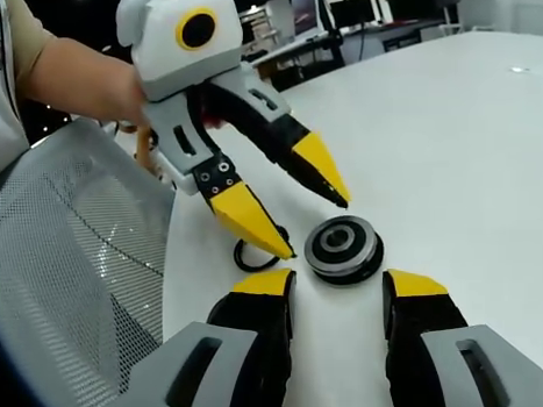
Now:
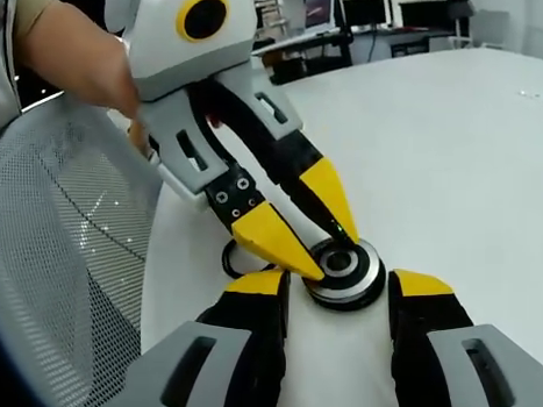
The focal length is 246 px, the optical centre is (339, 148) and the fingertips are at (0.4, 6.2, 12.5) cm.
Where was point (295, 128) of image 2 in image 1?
[285, 112]
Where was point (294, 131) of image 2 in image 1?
[285, 115]
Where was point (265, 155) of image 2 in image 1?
[261, 138]
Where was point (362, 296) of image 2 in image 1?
[359, 269]
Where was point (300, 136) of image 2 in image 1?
[290, 118]
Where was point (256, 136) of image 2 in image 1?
[252, 124]
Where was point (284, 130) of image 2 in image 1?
[275, 115]
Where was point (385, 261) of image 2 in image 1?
[382, 236]
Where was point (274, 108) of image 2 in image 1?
[266, 100]
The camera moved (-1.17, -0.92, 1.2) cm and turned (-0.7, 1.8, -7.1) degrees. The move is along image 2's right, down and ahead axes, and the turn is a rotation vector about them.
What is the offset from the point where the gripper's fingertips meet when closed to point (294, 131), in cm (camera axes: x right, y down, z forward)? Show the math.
Match in image 1: (285, 115)
Lens distortion: too large to triangulate
Depth by eye ≈ 13.2 cm
Right of the camera = (x - centre x) · depth / focal length = (294 - 339) · 13.2 / 246 = -2.4 cm
Down from the camera = (y - centre y) · depth / focal length = (131 - 148) · 13.2 / 246 = -0.9 cm
Offset = (right, down, depth) - fingertips = (-2.4, -0.9, 13.2) - (0.4, 6.2, 12.5) = (-2.8, -7.1, 0.7) cm
Between the fingers? no
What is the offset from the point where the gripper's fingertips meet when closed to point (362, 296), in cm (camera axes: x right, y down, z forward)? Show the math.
Match in image 1: (359, 269)
Lens distortion: too large to triangulate
Depth by eye ≈ 10.4 cm
Right of the camera ≈ 1.1 cm
Down from the camera ≈ 7.2 cm
Offset = (right, down, depth) - fingertips = (1.1, 7.2, 10.4) - (0.4, 6.2, 12.5) = (0.7, 1.0, -2.1) cm
Between the fingers? maybe
